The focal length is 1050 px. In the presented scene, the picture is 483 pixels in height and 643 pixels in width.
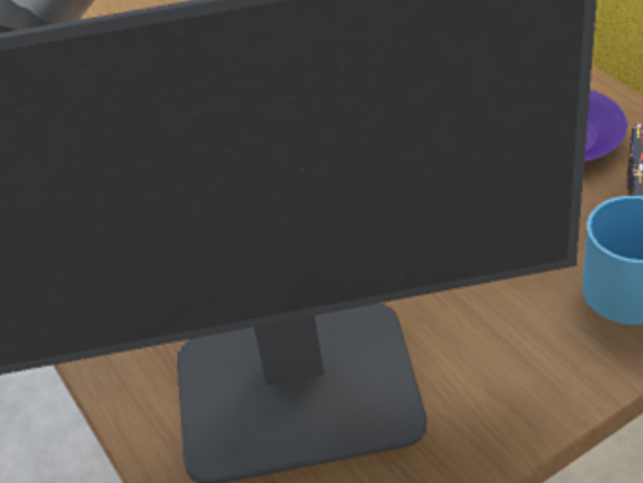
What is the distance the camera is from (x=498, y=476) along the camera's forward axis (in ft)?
2.98

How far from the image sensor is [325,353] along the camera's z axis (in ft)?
3.32

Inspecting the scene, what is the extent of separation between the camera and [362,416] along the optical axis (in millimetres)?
956

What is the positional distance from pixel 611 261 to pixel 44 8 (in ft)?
1.88

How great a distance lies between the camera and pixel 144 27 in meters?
0.70

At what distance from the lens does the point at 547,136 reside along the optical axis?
0.82m

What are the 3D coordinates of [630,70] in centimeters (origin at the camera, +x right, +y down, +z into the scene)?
(50.2, -27.7, 169.2)

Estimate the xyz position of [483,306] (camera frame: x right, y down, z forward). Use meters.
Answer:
(0.161, 0.064, 1.047)

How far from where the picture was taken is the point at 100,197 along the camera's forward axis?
79.5cm

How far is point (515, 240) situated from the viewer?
0.90 meters

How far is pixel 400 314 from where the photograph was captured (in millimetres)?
1051

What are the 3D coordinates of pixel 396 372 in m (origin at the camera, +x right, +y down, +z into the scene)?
(0.070, 0.122, 0.987)

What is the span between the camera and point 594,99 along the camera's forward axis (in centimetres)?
123.7
